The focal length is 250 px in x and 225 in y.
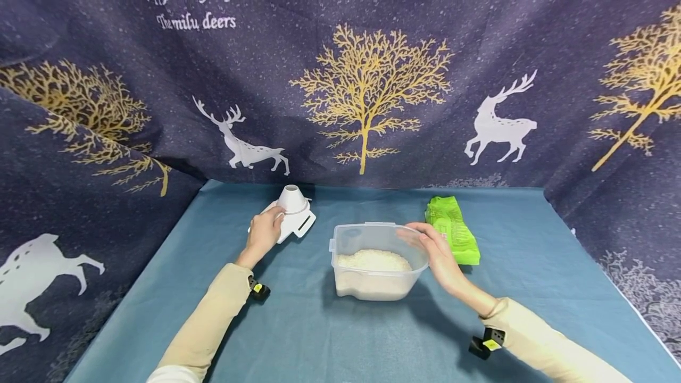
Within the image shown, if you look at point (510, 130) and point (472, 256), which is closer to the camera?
point (472, 256)

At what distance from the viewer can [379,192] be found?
2.385 feet

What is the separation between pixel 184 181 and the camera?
0.601 metres

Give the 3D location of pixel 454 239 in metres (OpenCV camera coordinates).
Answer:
(0.252, 0.119, 0.558)

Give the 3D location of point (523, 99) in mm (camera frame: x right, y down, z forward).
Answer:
(381, -215, 523)

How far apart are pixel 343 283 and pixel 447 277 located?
7.35 inches

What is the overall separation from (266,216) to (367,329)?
0.313 metres

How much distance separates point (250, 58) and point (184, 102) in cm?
21.1

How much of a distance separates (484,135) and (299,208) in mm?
485

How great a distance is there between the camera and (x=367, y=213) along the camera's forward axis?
0.668 meters

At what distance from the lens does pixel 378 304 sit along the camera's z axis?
49.0cm

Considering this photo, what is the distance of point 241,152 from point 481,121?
559 mm

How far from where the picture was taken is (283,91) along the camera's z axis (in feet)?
1.511

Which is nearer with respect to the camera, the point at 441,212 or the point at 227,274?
the point at 227,274

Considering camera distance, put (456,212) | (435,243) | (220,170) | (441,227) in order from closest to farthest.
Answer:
(435,243), (441,227), (456,212), (220,170)

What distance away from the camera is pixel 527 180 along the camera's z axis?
699 millimetres

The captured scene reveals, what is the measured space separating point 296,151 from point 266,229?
0.223 metres

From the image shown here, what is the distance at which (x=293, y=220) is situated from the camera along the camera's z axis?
23.37 inches

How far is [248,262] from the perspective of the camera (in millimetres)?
465

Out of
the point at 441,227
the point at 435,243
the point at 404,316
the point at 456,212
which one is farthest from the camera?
the point at 456,212

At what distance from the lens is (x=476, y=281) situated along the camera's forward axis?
0.528 metres

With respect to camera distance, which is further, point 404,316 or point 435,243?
point 404,316

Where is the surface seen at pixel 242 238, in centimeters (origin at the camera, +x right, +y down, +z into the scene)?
(-24.5, 12.7, 61.1)
